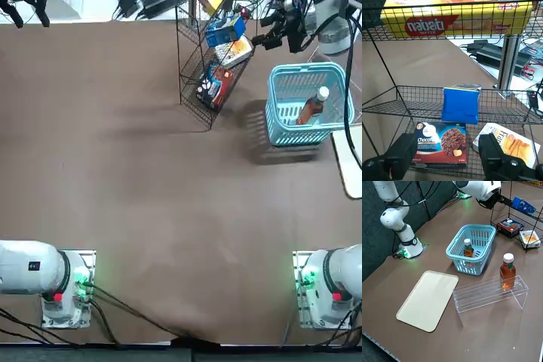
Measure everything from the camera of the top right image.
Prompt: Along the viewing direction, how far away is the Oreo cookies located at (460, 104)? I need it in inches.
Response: 8.8

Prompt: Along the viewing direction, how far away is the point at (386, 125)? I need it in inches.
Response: 21.4

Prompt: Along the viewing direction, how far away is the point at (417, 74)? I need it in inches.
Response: 29.6

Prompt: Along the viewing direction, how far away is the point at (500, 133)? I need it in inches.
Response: 16.7

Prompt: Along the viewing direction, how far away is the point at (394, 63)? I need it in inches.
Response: 33.5

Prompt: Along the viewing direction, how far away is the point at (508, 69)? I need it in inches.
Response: 20.1

